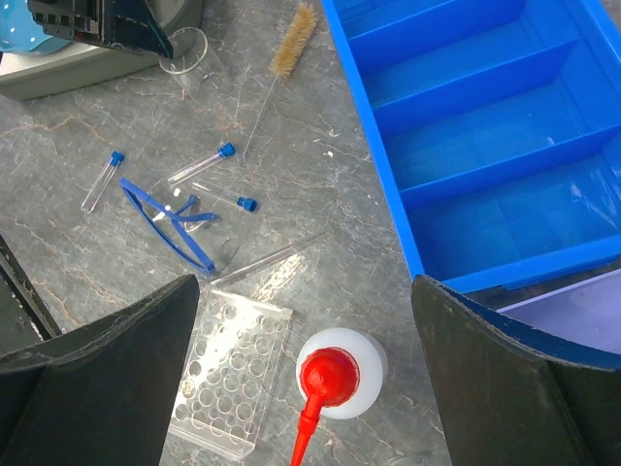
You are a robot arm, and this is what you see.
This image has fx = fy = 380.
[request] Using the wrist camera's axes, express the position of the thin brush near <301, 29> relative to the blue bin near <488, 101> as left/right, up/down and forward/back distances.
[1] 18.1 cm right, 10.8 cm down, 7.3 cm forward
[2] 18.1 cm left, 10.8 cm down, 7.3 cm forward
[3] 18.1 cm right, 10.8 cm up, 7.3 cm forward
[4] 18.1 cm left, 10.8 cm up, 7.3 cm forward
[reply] 4
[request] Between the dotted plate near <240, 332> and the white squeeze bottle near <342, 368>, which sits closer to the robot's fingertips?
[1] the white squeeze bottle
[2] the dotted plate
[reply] 1
